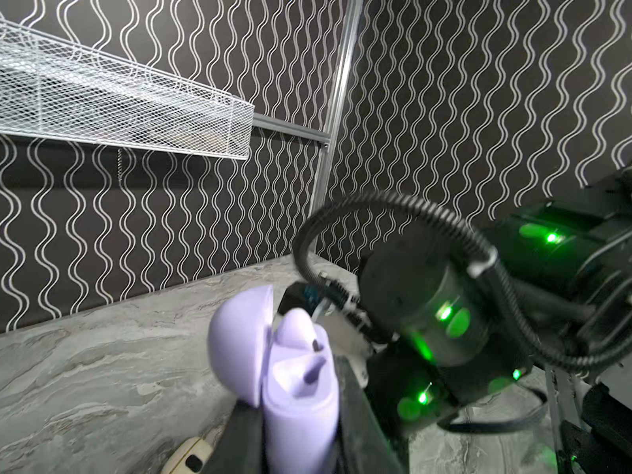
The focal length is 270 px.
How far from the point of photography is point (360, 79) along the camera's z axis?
0.87 m

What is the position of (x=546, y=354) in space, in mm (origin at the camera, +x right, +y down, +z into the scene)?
(127, 60, 157)

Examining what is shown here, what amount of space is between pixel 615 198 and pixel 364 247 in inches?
28.71

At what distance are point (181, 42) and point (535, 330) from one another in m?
0.68

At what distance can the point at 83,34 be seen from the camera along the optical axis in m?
0.40

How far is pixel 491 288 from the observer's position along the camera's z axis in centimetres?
15.0

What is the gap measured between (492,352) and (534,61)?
2.337ft

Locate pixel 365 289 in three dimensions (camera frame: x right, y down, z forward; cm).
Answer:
(3.2, 3.2, 17.7)

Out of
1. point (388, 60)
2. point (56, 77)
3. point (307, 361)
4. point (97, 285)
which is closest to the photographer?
point (307, 361)

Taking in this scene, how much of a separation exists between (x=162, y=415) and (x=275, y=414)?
39.4cm

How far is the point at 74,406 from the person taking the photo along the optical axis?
34.0 cm

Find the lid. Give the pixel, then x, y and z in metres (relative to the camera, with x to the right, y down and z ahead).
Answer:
(239,341), at (-0.021, 0.027, 0.074)

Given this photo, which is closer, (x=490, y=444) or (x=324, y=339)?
(x=324, y=339)

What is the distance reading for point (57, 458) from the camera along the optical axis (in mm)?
290

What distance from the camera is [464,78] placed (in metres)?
0.68

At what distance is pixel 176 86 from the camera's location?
20.83 inches

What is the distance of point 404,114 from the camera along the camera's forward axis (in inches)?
31.18

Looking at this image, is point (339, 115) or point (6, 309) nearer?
point (6, 309)
